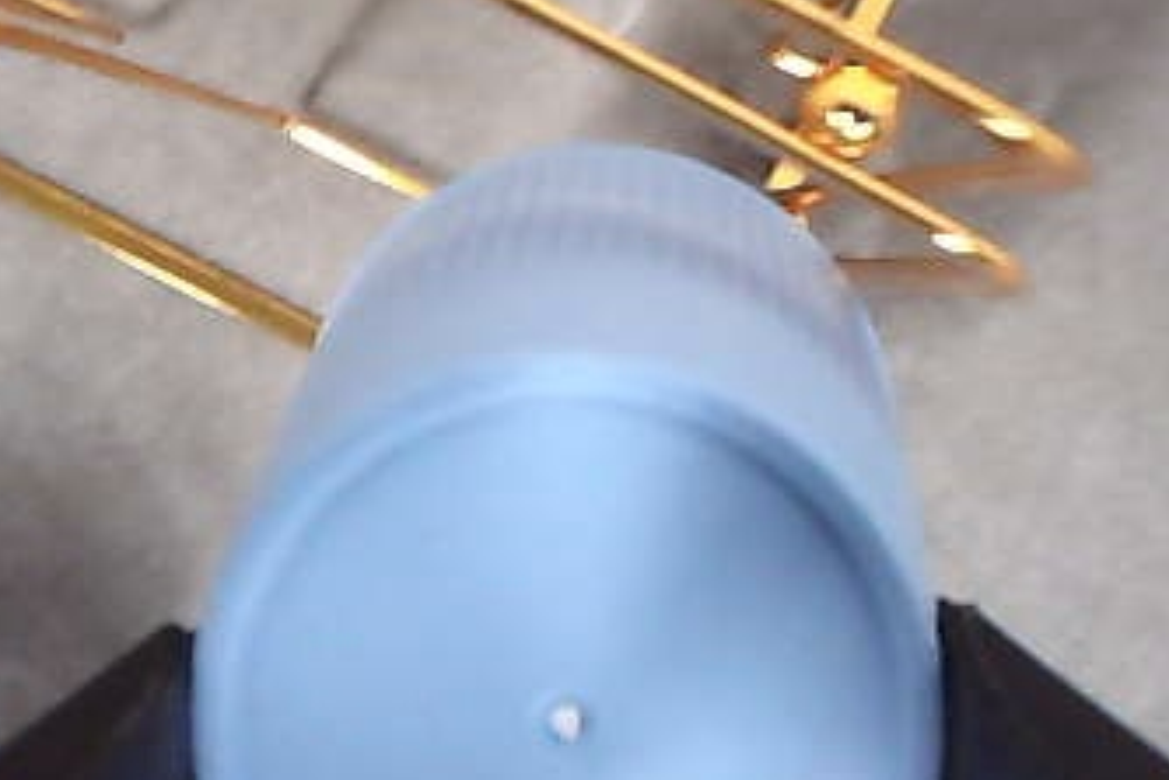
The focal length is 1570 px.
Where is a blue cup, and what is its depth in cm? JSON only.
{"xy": [568, 648], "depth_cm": 11.3}
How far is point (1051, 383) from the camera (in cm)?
32.1
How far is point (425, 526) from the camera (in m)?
0.11
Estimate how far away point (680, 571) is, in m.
0.11
